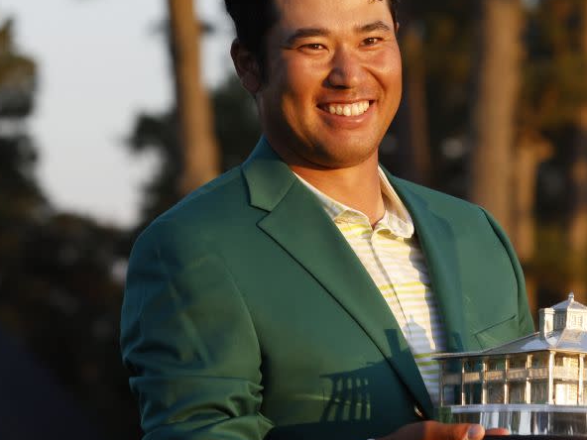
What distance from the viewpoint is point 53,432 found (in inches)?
1434

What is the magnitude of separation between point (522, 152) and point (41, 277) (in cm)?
2508

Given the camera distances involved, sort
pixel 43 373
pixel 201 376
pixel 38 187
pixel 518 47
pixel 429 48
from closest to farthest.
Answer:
pixel 201 376, pixel 518 47, pixel 429 48, pixel 43 373, pixel 38 187

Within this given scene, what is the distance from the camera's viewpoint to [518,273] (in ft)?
11.0

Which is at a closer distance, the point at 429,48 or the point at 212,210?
the point at 212,210

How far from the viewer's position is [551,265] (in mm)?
19419

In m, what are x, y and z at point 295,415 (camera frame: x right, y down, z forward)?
(0.00, 0.32, 2.87)

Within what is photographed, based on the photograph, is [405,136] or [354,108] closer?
[354,108]

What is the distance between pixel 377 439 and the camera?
2.63m

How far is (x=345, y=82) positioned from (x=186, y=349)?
21.9 inches

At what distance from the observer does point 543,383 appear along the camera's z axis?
2616mm

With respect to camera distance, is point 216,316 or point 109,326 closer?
point 216,316

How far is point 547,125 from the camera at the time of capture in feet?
77.7

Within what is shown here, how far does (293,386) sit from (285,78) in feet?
1.80

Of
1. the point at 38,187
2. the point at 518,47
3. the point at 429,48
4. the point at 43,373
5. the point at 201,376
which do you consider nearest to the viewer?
the point at 201,376

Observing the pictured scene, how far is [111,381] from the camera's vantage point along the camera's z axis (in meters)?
39.0

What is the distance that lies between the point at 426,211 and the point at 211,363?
2.08 feet

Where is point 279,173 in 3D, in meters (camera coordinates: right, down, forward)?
(-0.03, -0.08, 3.11)

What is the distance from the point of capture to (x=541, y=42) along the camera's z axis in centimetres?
3197

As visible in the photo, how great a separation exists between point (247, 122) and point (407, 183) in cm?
3893

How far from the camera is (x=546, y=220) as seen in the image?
43472 mm

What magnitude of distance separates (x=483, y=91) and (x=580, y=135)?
14420mm

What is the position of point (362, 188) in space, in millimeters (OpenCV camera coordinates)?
(124, -56, 3172)
